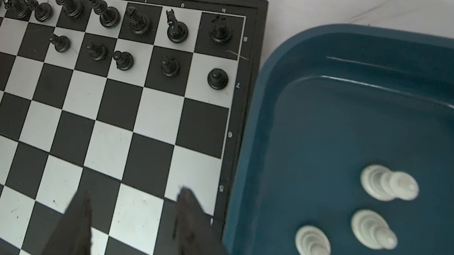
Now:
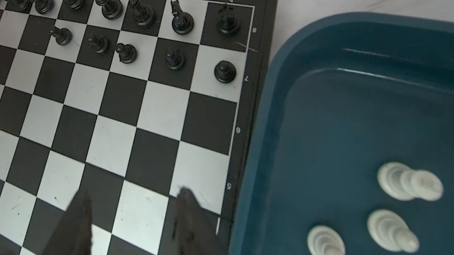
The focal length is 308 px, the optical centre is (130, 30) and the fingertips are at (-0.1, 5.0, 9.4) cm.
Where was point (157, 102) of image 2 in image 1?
[153, 108]
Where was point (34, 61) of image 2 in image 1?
[33, 68]
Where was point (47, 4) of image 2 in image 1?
[47, 12]
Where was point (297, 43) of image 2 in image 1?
[285, 52]
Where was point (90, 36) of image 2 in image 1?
[88, 43]
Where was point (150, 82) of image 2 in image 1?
[146, 88]
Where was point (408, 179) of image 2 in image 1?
[387, 180]
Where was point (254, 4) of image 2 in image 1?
[245, 15]
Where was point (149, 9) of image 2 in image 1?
[145, 18]
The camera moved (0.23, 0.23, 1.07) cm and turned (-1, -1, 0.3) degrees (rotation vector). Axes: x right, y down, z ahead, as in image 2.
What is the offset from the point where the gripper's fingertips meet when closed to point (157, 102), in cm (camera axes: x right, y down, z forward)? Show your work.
Same point in image 1: (153, 108)
Lens distortion: small
Without the rotation = (153, 108) rotated by (1, 1, -0.3) degrees = (159, 102)
Shift in x = 159 − 157 = 2 px, too small to triangulate
Estimated depth ≈ 24.4 cm
Right of the camera ≈ 2.2 cm
Down from the camera ≈ 5.4 cm
From the fingertips = (right, down, depth) − fingertips = (2.2, 5.4, 24.4) − (-0.1, 5.0, 9.4) = (2.3, 0.4, 15.0) cm
If I closed now, would that point be between the fingertips? no
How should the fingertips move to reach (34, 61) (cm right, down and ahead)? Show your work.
Same point in image 1: (33, 68)
Lens distortion: small
Without the rotation = (33, 68) rotated by (1, 1, -0.3) degrees = (39, 63)
Shift in x = 39 − 34 = 5 px, too small to triangulate
Estimated depth ≈ 29.8 cm
Right of the camera = (x − centre x) × depth ÷ focal length = (34 − 130) × 29.8 ÷ 308 = -9.3 cm
Down from the camera = (y − centre y) × depth ÷ focal length = (61 − 30) × 29.8 ÷ 308 = 3.0 cm
From the fingertips = (right, down, depth) − fingertips = (-9.3, 3.0, 29.8) − (-0.1, 5.0, 9.4) = (-9.2, -2.0, 20.4) cm
If I closed now, would that point be between the fingertips? no
